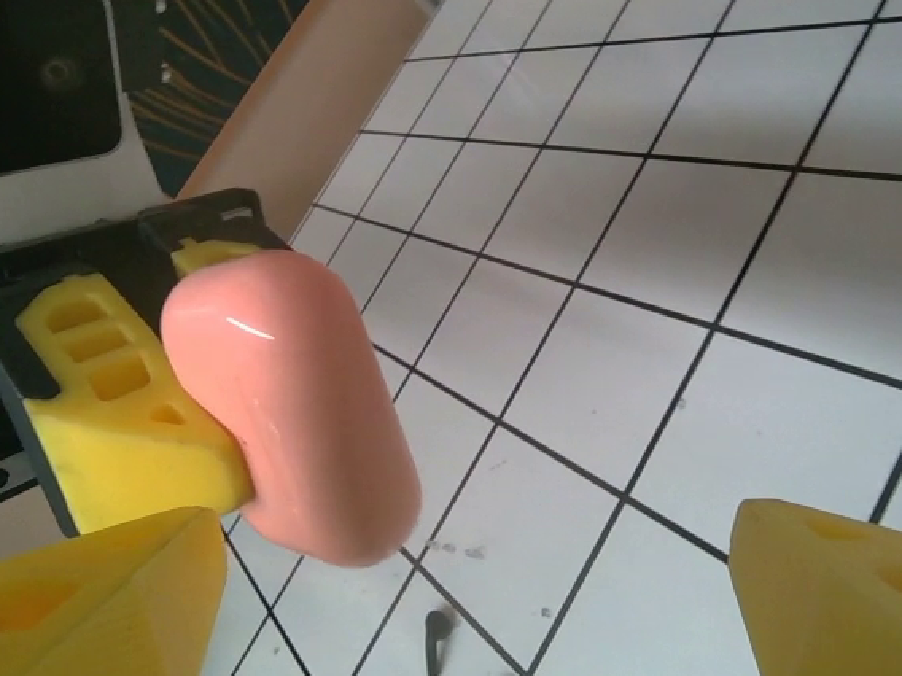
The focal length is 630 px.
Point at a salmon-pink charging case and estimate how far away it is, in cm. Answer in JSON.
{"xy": [266, 345], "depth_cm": 9.6}
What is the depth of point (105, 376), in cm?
11.8
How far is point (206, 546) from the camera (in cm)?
8.9
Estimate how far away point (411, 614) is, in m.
0.368
